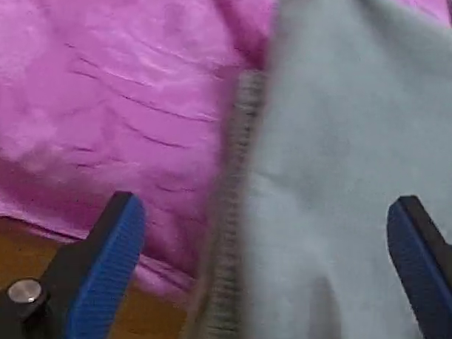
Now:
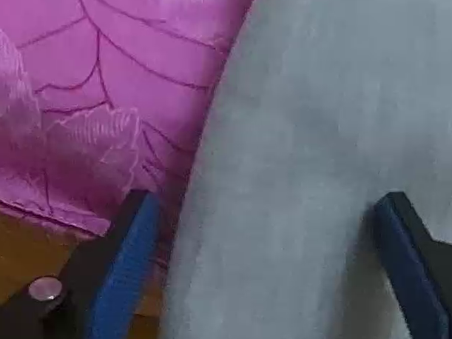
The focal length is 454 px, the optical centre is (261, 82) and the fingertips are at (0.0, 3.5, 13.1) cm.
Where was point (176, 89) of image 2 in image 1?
[171, 150]
